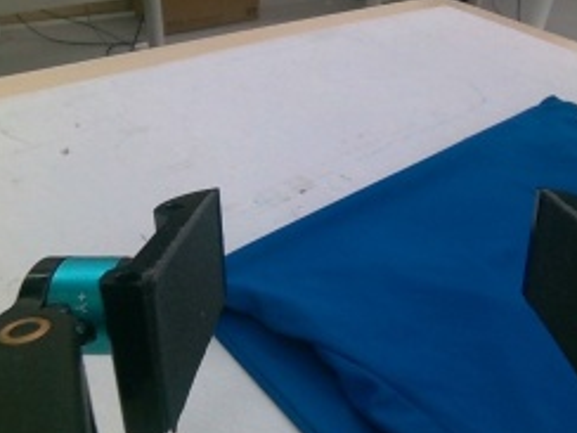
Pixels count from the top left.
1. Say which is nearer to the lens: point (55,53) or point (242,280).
Point (242,280)
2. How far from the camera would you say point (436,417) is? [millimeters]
188 millimeters
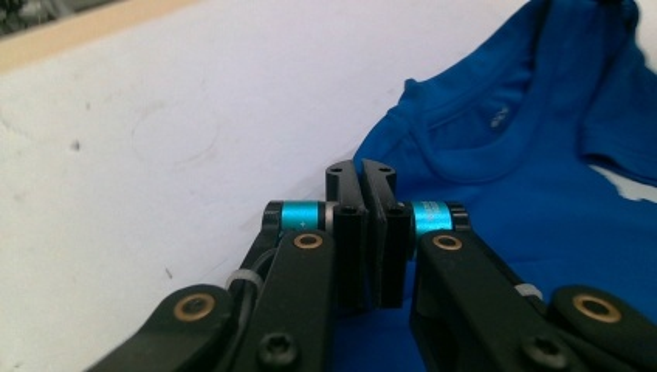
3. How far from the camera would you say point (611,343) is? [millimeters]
53 millimeters
